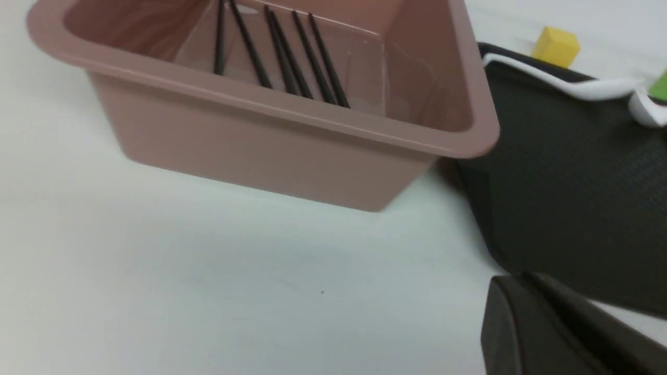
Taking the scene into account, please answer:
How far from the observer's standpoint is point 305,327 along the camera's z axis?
9.47 inches

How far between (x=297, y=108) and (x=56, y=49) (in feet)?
0.343

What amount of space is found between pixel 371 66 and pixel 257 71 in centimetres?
11.5

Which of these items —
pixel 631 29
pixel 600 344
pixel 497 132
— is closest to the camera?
pixel 600 344

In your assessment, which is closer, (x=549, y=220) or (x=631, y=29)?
(x=549, y=220)

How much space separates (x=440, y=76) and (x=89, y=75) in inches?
8.38

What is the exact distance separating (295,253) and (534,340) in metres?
0.192

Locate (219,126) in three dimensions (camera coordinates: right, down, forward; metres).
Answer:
(-0.060, -0.035, 0.244)

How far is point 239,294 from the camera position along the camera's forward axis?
0.799 feet

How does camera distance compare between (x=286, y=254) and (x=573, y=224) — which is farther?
(x=573, y=224)

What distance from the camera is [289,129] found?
240mm

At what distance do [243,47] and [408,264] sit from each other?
0.240 metres

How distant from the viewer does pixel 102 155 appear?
0.283 metres

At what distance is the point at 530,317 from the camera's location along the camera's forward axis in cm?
9.5

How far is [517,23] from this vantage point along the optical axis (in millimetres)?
621

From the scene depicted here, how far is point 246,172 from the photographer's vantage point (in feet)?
0.920

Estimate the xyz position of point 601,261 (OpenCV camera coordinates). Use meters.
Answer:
(0.184, 0.048, 0.328)

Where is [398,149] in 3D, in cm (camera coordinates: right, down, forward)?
(3.2, -2.3, 24.4)

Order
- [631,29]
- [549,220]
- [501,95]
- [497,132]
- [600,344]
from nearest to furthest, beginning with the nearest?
1. [600,344]
2. [497,132]
3. [549,220]
4. [501,95]
5. [631,29]

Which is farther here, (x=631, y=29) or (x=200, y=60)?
(x=631, y=29)

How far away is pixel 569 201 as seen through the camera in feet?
1.208

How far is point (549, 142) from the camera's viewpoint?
42.4 cm

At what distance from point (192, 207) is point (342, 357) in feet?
0.395
